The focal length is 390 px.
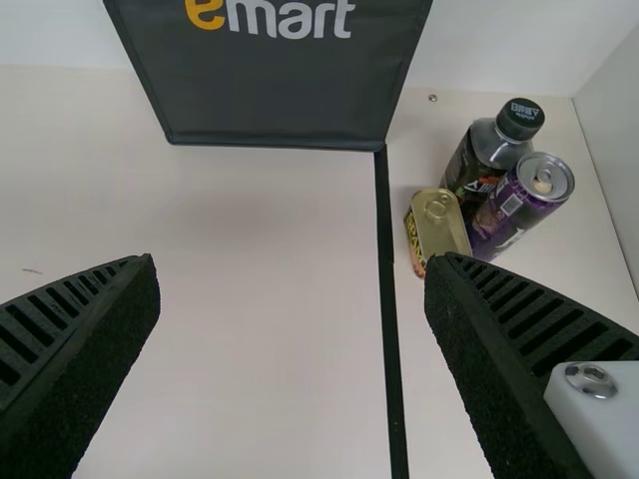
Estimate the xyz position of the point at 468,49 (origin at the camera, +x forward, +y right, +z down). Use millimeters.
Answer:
(541, 207, -263)

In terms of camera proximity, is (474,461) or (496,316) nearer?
(496,316)

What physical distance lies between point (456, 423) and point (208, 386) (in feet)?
0.853

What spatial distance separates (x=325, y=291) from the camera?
0.455m

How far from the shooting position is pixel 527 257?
492 millimetres

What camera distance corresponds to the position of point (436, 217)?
0.453 meters

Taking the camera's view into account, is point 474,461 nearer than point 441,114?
Yes

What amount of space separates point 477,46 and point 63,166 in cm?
57.7

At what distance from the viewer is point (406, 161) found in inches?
21.35

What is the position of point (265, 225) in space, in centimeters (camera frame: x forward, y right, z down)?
(48.6, -6.8, -1.7)

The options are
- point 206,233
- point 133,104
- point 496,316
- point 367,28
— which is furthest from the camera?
point 133,104

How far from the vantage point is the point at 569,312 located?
79 millimetres

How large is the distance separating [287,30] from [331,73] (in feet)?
0.229

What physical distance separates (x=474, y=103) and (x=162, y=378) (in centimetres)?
56.6

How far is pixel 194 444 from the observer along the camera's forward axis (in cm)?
37.9

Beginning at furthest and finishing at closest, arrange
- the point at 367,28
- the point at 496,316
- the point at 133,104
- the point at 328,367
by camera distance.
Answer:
the point at 133,104 → the point at 328,367 → the point at 367,28 → the point at 496,316

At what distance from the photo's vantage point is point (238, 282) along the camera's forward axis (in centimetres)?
45.2

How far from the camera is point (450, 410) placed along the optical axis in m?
0.409

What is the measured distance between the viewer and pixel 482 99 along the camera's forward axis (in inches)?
23.66

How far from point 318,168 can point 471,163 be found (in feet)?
0.653

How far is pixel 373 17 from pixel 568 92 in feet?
1.393

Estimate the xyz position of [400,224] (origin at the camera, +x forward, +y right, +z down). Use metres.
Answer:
(0.499, 0.103, -0.019)

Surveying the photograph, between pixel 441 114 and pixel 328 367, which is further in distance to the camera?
pixel 441 114
